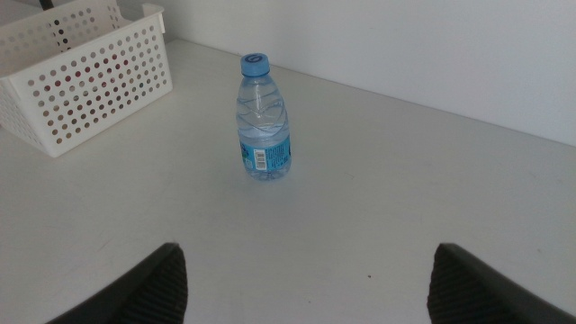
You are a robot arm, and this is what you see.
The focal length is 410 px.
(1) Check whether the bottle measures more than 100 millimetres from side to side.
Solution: no
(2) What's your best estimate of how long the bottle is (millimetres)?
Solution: 164 millimetres
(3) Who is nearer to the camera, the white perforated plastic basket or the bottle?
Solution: the bottle
